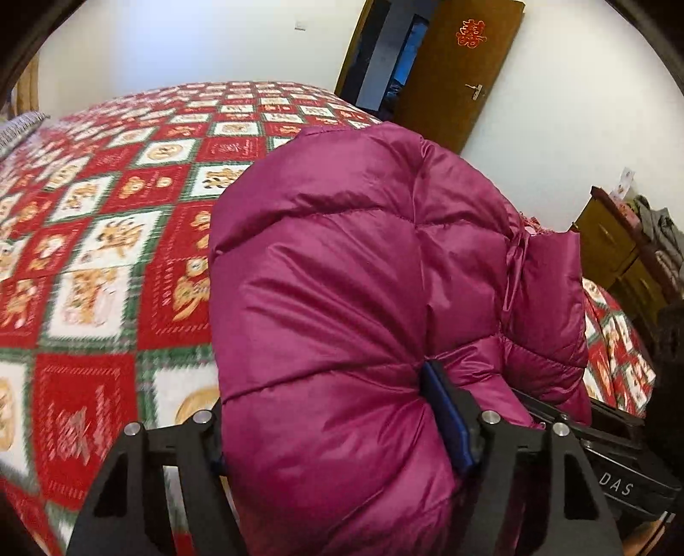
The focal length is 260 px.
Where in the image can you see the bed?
(107, 205)

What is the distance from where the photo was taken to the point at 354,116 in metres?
0.560

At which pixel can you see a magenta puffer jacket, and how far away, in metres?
[342, 278], 0.094 metres

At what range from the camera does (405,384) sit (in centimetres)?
9.5

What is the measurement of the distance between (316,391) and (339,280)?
0.129 feet

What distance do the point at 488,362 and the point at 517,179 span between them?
189.6 cm

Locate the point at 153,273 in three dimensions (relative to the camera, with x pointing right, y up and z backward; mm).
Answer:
(-138, 15, -153)

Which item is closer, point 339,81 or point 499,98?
point 499,98

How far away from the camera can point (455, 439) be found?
0.231 ft

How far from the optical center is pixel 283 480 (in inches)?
2.38

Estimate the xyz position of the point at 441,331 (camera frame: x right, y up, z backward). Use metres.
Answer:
(0.048, -0.018, -0.125)

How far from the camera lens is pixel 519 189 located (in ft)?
4.666

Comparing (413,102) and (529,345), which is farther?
(413,102)

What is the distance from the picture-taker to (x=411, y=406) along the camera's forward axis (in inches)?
3.39

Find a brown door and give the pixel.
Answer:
(453, 77)

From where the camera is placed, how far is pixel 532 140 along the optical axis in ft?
3.940

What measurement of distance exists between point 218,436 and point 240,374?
0.92 inches

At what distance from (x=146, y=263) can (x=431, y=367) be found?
0.199 meters

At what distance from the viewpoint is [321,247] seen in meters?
0.097
